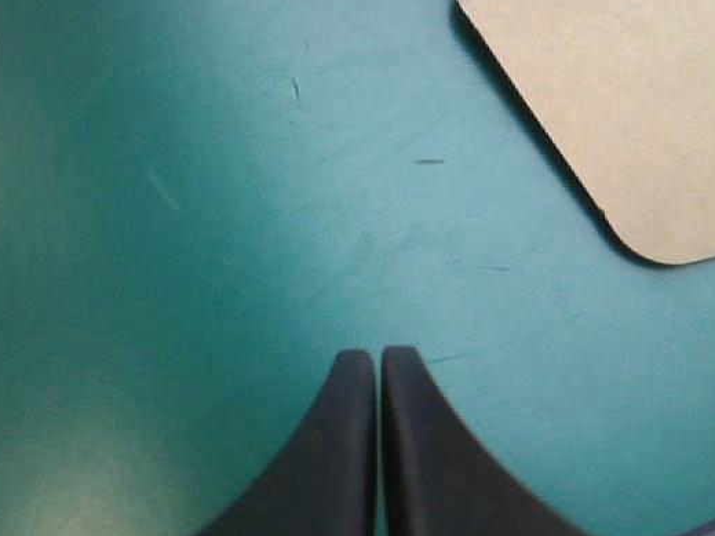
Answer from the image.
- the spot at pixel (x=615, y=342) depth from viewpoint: 20.4 cm.
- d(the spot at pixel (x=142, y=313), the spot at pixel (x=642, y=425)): 15.1 cm.
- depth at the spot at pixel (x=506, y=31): 22.3 cm.
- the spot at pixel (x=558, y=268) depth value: 20.9 cm.
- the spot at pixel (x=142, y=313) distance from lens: 21.1 cm.
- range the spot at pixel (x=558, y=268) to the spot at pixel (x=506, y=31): 8.2 cm.
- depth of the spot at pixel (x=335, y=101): 22.2 cm.
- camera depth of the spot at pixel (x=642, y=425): 19.9 cm.
